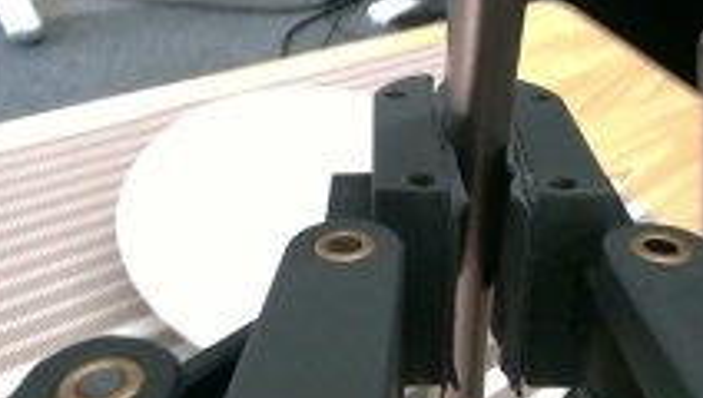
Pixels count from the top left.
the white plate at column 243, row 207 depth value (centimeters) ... 41.9
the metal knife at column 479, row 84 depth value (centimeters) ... 8.7
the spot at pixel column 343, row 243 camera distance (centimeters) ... 7.8
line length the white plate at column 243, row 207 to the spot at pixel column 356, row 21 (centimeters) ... 146.0
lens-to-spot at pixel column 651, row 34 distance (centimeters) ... 119.6
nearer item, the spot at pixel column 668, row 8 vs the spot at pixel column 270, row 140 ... spot at pixel column 270, row 140
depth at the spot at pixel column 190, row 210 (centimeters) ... 38.9
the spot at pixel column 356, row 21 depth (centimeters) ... 180.4
